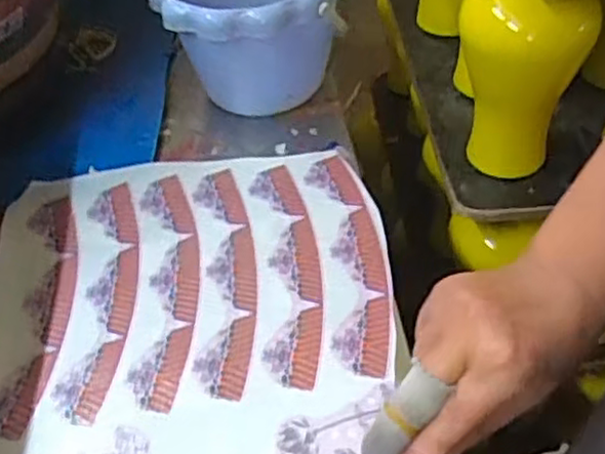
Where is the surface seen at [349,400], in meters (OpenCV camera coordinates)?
(0.027, 0.100, 0.422)

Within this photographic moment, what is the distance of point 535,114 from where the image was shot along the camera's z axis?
0.63 meters

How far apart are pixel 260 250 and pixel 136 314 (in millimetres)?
97

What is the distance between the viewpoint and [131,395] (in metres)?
0.44

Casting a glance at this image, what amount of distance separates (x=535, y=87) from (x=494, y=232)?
153 mm

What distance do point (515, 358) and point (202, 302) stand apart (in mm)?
214

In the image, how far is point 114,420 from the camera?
0.42 meters

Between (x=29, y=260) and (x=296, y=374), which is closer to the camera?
(x=296, y=374)

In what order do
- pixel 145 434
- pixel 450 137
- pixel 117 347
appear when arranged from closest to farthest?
pixel 145 434, pixel 117 347, pixel 450 137

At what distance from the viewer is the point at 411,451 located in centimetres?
38.6

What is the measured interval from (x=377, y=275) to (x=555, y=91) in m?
0.24

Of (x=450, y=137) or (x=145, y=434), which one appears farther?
(x=450, y=137)

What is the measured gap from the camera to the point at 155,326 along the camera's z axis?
47.7cm

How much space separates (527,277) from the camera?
0.41 m

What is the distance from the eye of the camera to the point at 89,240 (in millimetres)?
537

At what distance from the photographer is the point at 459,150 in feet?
2.36

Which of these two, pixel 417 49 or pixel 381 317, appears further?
pixel 417 49

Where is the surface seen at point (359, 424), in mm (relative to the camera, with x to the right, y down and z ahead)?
(32, 111, 411)

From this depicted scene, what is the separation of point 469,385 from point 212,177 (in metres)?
0.29

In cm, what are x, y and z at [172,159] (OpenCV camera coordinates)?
(-10.6, -5.5, 59.8)

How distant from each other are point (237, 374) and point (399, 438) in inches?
4.27

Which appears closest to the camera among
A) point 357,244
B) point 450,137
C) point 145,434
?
point 145,434

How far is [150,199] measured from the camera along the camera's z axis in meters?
0.56
